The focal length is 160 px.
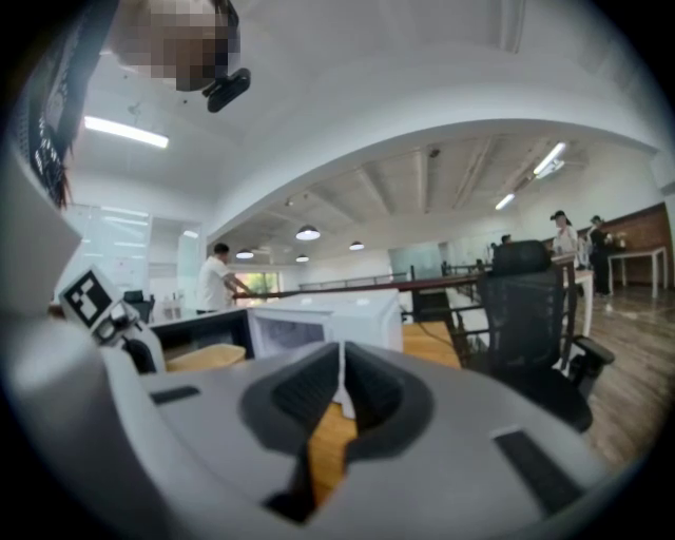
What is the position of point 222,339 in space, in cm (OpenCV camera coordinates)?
(-33.4, 20.4, 36.3)

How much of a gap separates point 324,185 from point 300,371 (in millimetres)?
4075

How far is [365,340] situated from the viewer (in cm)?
25.2

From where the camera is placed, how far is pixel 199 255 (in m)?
2.346

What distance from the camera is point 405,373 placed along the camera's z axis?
6.2 centimetres

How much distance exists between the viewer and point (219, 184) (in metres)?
2.533

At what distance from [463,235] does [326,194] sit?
4.179 meters

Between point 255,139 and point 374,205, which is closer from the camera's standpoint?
point 255,139

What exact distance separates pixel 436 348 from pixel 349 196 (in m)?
4.254

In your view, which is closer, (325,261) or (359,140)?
(359,140)

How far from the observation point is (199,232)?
2.381m

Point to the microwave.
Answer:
[327, 323]

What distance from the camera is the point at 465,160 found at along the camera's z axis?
2559mm

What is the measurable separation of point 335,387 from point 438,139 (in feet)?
5.531

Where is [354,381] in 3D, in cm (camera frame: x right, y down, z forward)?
(0.9, 7.3, 8.8)

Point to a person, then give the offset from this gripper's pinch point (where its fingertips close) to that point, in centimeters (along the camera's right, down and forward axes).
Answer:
(216,280), offset (-141.5, 10.0, 144.6)

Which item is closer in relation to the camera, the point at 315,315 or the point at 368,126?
the point at 315,315

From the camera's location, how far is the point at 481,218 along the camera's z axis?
3.777 metres

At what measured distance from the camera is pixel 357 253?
548.4cm
